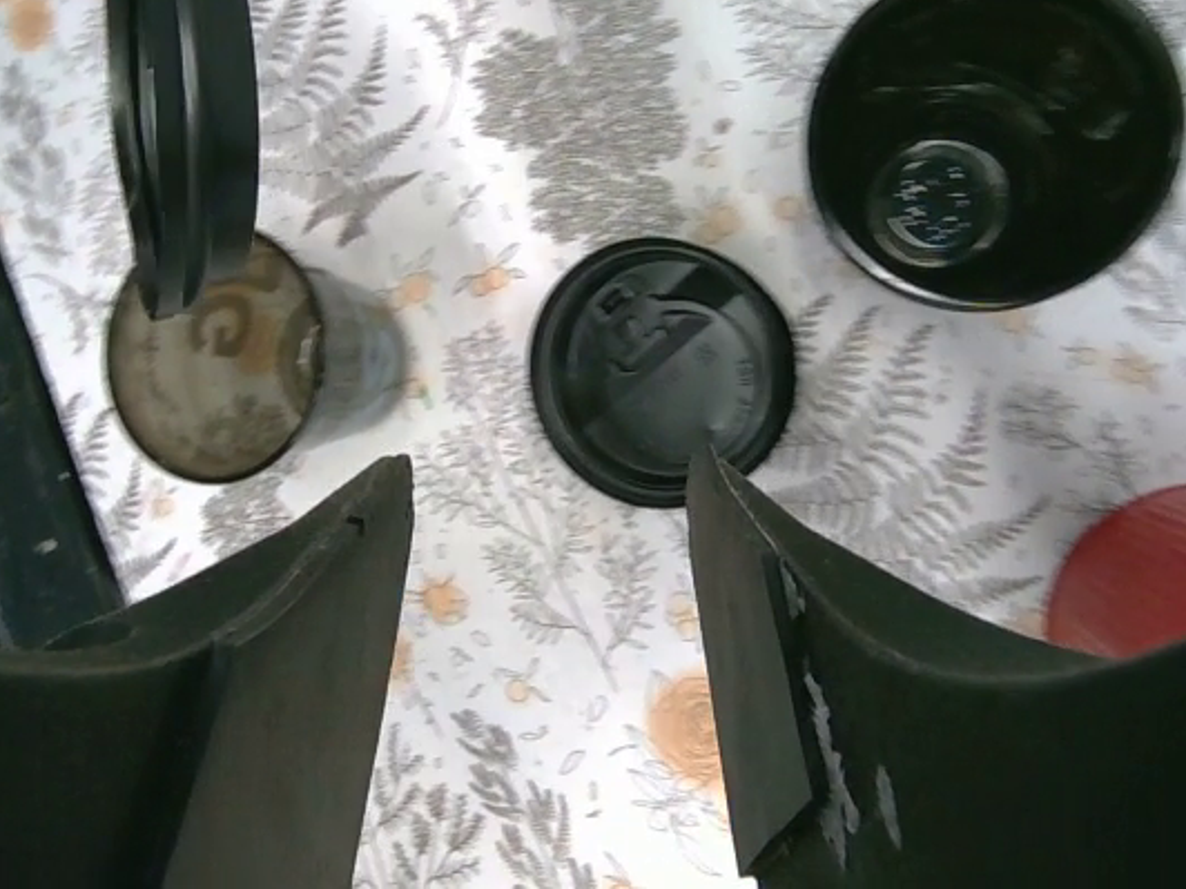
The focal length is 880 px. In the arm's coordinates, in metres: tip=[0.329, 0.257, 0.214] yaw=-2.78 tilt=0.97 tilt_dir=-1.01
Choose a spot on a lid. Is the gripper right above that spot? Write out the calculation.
Lid: pixel (663, 353)
Going straight down, the gripper lands at: (699, 448)
Gap right in the picture ≈ -0.007 m
Gap up in the picture ≈ 0.035 m
Picture right, in the arm's axes = (cos(yaw), sin(yaw)) = (cos(-2.78), sin(-2.78)) = (-0.935, -0.354)
Picture up, in the arm's axes = (-sin(yaw), cos(yaw)) = (0.354, -0.935)
Move = gap right * picture right + gap up * picture up = -0.007 * (-0.935, -0.354) + 0.035 * (0.354, -0.935) = (0.019, -0.030) m
Goal = tip + move = (0.329, 0.257) + (0.019, -0.030) = (0.348, 0.227) m
Length of the move = sqrt(0.019^2 + (-0.030)^2) = 0.036 m
Lined up (within 0.02 m)? 0.036 >= 0.02, so no
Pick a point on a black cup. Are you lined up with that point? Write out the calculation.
Black cup: pixel (999, 119)
Going straight down, the gripper lands at: (699, 448)
Gap right in the picture ≈ 0.105 m
Gap up in the picture ≈ 0.111 m
Picture right, in the arm's axes = (cos(yaw), sin(yaw)) = (cos(-2.78), sin(-2.78)) = (-0.935, -0.354)
Picture up, in the arm's axes = (-sin(yaw), cos(yaw)) = (0.354, -0.935)
Move = gap right * picture right + gap up * picture up = 0.105 * (-0.935, -0.354) + 0.111 * (0.354, -0.935) = (-0.059, -0.141) m
Goal = tip + move = (0.329, 0.257) + (-0.059, -0.141) = (0.270, 0.116) m
Length of the move = sqrt((-0.059)^2 + (-0.141)^2) = 0.153 m
Lined up (within 0.02 m)? 0.153 >= 0.02, so no
